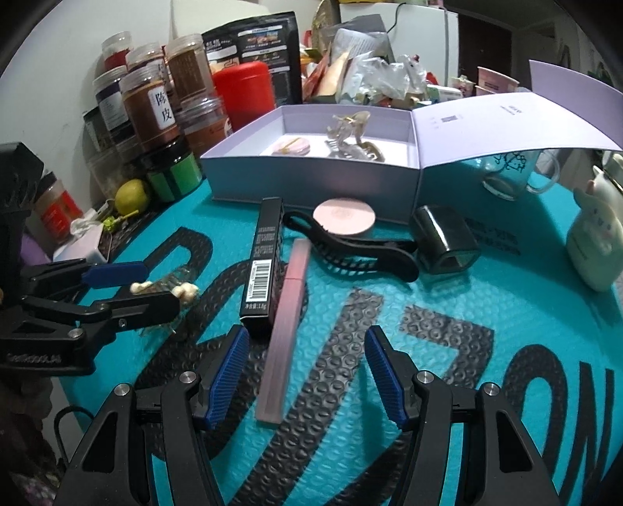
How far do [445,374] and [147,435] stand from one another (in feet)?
0.63

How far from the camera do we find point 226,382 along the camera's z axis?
8.3 centimetres

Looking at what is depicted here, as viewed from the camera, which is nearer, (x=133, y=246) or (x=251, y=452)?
(x=251, y=452)

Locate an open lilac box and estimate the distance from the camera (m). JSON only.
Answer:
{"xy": [311, 183], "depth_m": 0.205}

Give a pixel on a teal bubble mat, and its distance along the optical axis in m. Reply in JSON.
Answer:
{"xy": [433, 355], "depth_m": 0.124}

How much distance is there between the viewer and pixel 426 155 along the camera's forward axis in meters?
0.17

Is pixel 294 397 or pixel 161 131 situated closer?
pixel 294 397

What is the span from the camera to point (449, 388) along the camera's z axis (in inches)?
2.59

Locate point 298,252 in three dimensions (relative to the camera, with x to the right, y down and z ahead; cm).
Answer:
(-0.6, -1.0, 17.6)

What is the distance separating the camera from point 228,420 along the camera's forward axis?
112 millimetres

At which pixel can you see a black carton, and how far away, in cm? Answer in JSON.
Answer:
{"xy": [263, 268], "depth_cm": 15.1}

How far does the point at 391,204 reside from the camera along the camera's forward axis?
19.2 cm

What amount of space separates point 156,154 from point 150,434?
29.7cm

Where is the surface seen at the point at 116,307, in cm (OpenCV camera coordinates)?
(-9.7, 2.1, 9.2)

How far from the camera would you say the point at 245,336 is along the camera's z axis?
0.376 feet

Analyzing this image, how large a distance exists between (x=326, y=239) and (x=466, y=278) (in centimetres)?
11.4

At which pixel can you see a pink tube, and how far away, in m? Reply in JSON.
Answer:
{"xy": [288, 327], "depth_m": 0.137}

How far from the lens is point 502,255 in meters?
0.17

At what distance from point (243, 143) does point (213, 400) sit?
0.31m

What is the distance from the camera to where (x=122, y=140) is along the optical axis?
0.23m

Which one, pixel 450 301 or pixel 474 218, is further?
pixel 474 218
